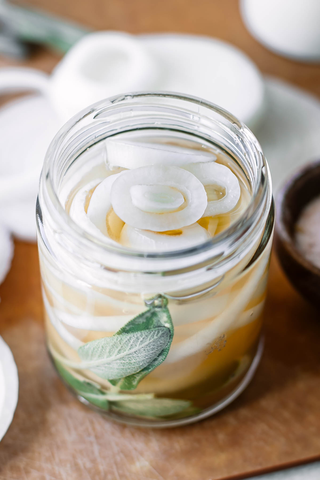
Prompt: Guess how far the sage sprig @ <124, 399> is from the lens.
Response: 301 millimeters

